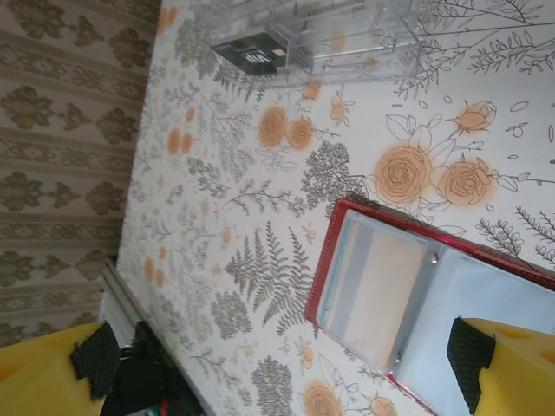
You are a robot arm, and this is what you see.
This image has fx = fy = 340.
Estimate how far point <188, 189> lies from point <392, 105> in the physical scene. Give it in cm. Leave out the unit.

29.6

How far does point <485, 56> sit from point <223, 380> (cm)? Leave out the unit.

37.5

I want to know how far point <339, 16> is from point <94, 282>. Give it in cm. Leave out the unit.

67.5

